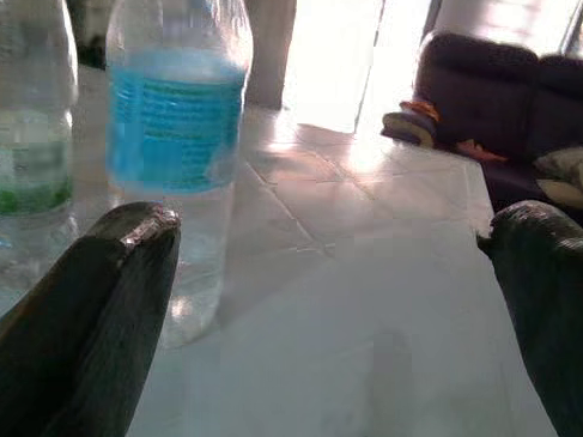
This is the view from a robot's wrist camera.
Prompt: Estimate the camera's range to the blue-label bottle located at (x=178, y=128). Reply in plain English.
Response: The blue-label bottle located at (x=178, y=128) has a depth from the camera of 7.4 in.

Prompt: Verify: the point at (x=170, y=266) has smaller depth from the camera than the point at (x=95, y=376). Write 1 for yes and 0 for no.
Response: 0

Prompt: depth of the point at (x=530, y=369)
Reply in plain English.
Response: The camera sees the point at (x=530, y=369) at a depth of 3.4 in.

Prompt: What's the distance from my viewpoint to the point at (x=317, y=369)? Reply in plain English.
Response: The point at (x=317, y=369) appears at a camera distance of 9.9 in.

